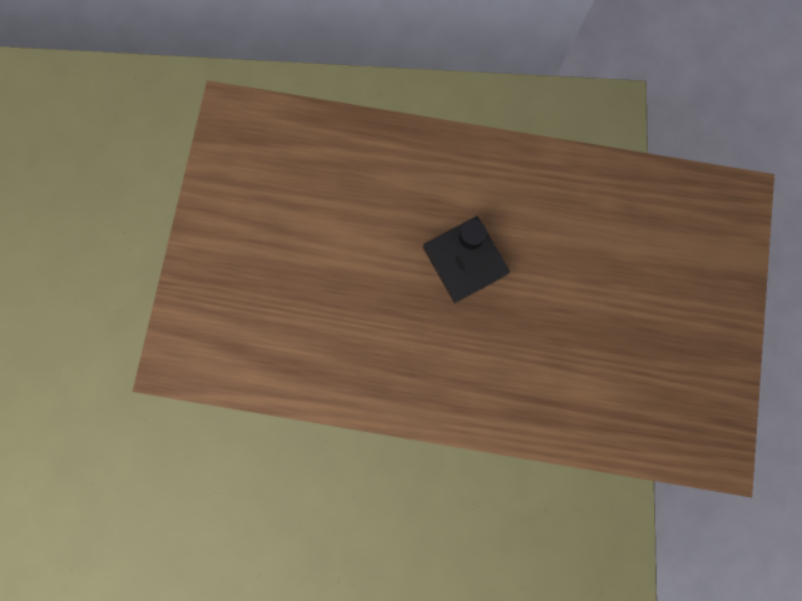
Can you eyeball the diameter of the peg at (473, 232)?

28 mm

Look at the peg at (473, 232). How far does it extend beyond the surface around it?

22 mm

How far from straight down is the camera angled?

10 degrees

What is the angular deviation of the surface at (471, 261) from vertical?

89 degrees

